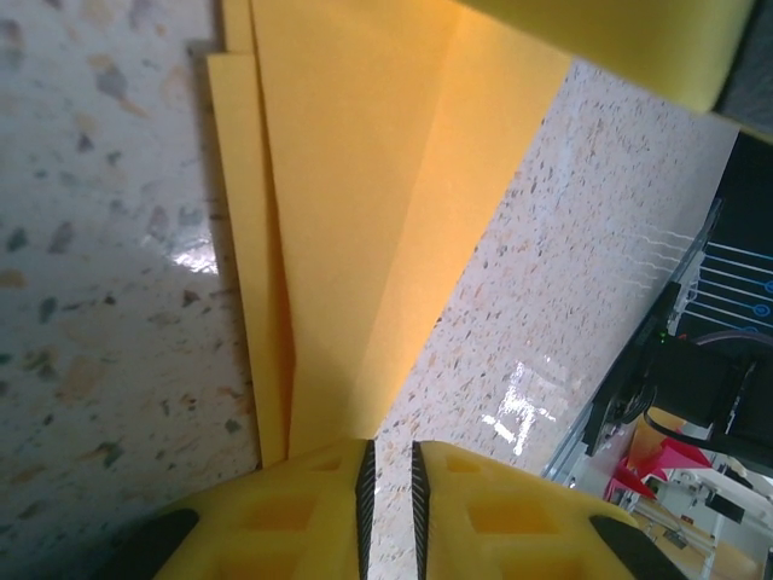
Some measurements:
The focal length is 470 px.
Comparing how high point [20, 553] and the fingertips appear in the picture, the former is lower.
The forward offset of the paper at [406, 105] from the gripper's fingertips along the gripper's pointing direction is 0.9 cm.
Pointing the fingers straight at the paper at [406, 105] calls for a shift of 0.2 cm to the right and 6.5 cm up.
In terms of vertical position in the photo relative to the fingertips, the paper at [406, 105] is further up.
